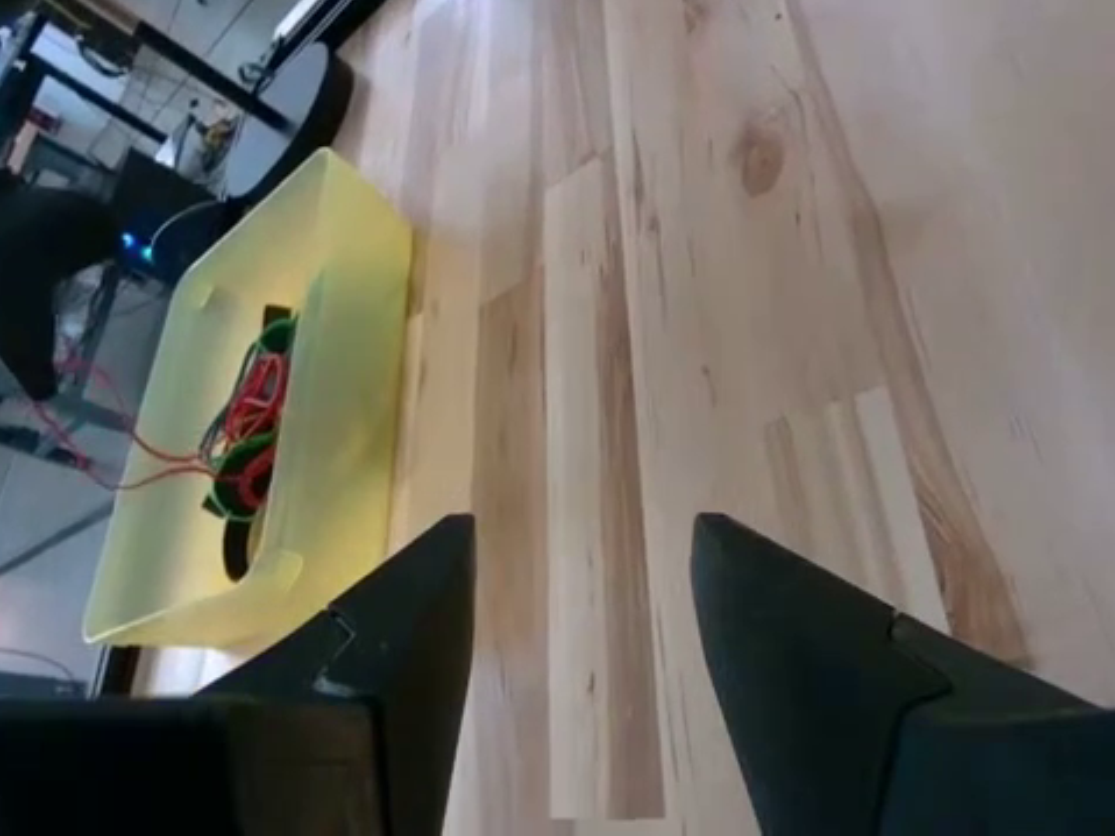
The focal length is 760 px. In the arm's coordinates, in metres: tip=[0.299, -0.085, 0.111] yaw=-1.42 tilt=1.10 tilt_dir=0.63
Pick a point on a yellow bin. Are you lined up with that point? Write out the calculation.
Yellow bin: at (315, 254)
Where the gripper would land if it went straight down: (912, 696)
Offset right in the picture ~ -0.210 m
Offset up in the picture ~ 0.237 m
Picture right, in the arm's axes = (cos(yaw), sin(yaw)) = (cos(-1.42), sin(-1.42)) = (0.150, -0.989)
Picture up, in the arm's axes = (-sin(yaw), cos(yaw)) = (0.989, 0.150)
Move = offset right * picture right + offset up * picture up = -0.210 * (0.150, -0.989) + 0.237 * (0.989, 0.150) = (0.203, 0.243) m
New position = tip + move = (0.299, -0.085) + (0.203, 0.243) = (0.502, 0.158) m
Length of the move = sqrt(0.203**2 + 0.243**2) = 0.317 m
Lined up (within 0.02 m)? 0.317 >= 0.02, so no
